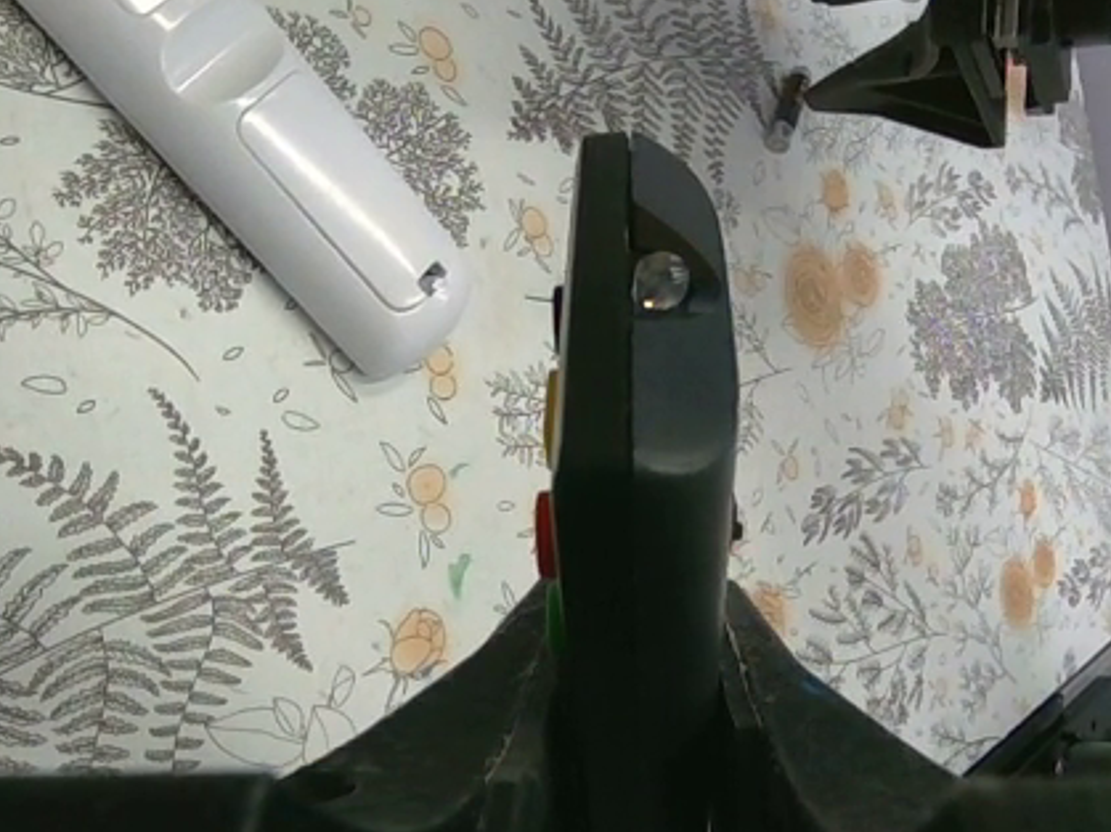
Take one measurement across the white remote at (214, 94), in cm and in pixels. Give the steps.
Physical size ≈ 4.1 cm
Edges: (155, 148), (282, 34)
Apparent size = √((282 − 155)² + (148 − 34)²) = 171 px
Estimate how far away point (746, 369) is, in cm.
40.3
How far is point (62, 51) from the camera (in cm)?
23.2
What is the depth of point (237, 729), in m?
0.247
